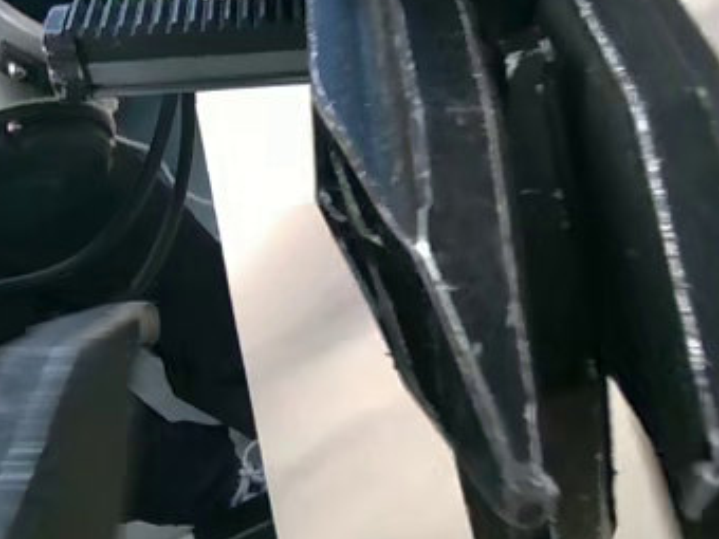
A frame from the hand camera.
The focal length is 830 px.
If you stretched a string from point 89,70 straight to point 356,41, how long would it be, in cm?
~6 cm
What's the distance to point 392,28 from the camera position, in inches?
That's 3 in.
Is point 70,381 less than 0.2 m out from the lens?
Yes.
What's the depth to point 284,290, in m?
About 0.34 m.
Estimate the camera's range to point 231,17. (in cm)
It's roughly 13 cm from the lens.
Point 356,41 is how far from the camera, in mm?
Looks like 83 mm.
